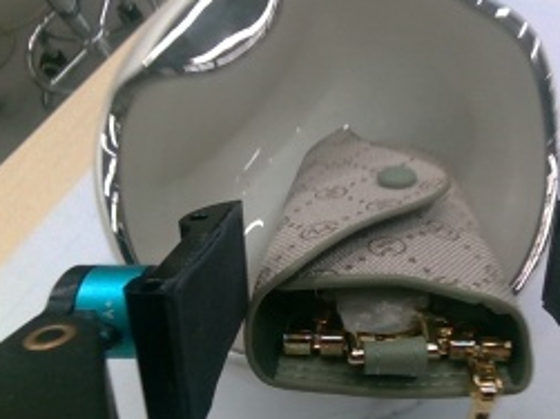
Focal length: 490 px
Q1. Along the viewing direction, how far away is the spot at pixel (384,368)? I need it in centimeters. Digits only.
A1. 10

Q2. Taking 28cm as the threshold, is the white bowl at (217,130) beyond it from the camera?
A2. No.

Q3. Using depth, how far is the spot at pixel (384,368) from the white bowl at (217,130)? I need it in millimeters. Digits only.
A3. 103

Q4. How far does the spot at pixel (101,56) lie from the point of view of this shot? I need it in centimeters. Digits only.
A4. 115

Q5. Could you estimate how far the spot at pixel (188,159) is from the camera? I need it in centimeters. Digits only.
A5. 16

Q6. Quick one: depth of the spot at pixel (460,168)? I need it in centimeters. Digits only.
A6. 16

